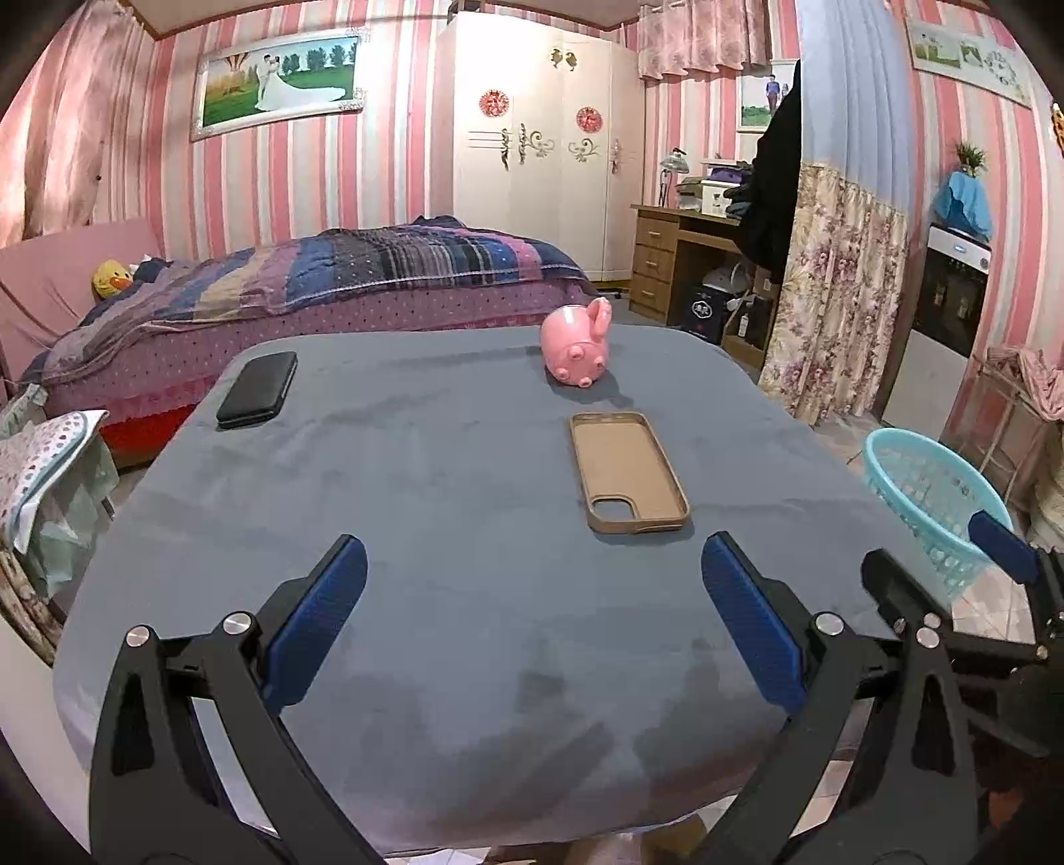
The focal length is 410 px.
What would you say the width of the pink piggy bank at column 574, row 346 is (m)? 0.074 metres.
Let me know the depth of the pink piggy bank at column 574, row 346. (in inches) 16.9 inches.
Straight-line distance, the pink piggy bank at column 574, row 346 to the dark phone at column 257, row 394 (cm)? 36.0 centimetres.
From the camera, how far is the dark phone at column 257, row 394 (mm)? 389 millimetres.
